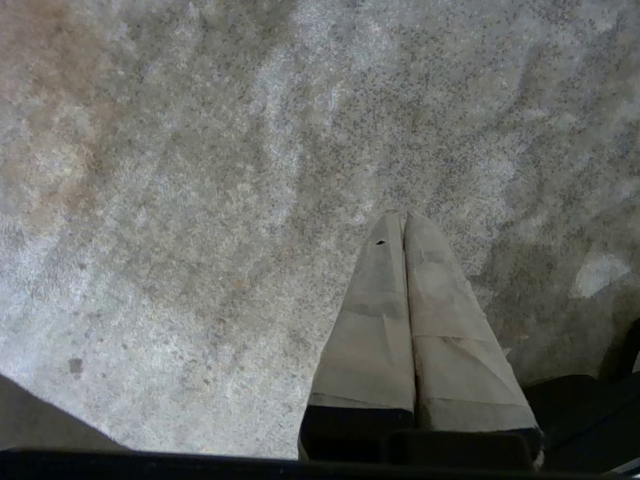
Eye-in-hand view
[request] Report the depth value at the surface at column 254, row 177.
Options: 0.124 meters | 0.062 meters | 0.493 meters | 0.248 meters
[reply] 0.493 meters
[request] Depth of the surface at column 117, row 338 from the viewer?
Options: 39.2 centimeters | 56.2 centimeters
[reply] 56.2 centimeters
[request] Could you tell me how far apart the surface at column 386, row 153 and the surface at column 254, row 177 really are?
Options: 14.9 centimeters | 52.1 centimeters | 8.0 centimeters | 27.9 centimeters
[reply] 14.9 centimeters
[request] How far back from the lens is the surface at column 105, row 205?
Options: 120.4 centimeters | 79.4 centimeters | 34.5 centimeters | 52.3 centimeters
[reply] 52.3 centimeters
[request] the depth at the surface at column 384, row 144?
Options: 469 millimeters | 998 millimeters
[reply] 469 millimeters
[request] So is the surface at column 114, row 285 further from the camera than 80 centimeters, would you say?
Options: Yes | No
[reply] No
